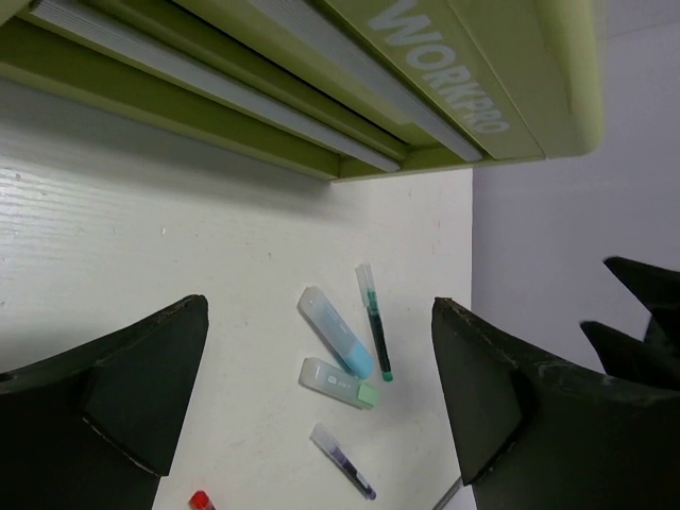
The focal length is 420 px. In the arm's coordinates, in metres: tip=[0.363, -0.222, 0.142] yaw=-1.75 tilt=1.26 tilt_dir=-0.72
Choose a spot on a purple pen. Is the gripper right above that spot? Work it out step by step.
Purple pen: pixel (322, 438)
Going straight down, the gripper lands at: (118, 299)
Gap right in the picture: about 0.189 m
Gap up in the picture: about -0.126 m
Picture right, in the arm's axes = (cos(yaw), sin(yaw)) = (cos(-1.75), sin(-1.75)) = (-0.178, -0.984)
Picture up, in the arm's axes = (-sin(yaw), cos(yaw)) = (0.984, -0.178)
Move = gap right * picture right + gap up * picture up = 0.189 * (-0.178, -0.984) + (-0.126) * (0.984, -0.178) = (-0.158, -0.164) m
Goal = tip + move = (0.363, -0.222) + (-0.158, -0.164) = (0.205, -0.386) m
Distance to move = sqrt((-0.158)^2 + (-0.164)^2) = 0.228 m
Lined up (within 0.02 m)? 0.228 >= 0.02, so no
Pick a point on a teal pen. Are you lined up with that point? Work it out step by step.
Teal pen: pixel (364, 276)
Going straight down, the gripper lands at: (118, 299)
Gap right in the picture: about 0.252 m
Gap up in the picture: about 0.017 m
Picture right, in the arm's axes = (cos(yaw), sin(yaw)) = (cos(-1.75), sin(-1.75)) = (-0.178, -0.984)
Picture up, in the arm's axes = (-sin(yaw), cos(yaw)) = (0.984, -0.178)
Move = gap right * picture right + gap up * picture up = 0.252 * (-0.178, -0.984) + 0.017 * (0.984, -0.178) = (-0.028, -0.251) m
Goal = tip + move = (0.363, -0.222) + (-0.028, -0.251) = (0.335, -0.473) m
Distance to move = sqrt((-0.028)^2 + (-0.251)^2) = 0.253 m
Lined up (within 0.02 m)? 0.253 >= 0.02, so no
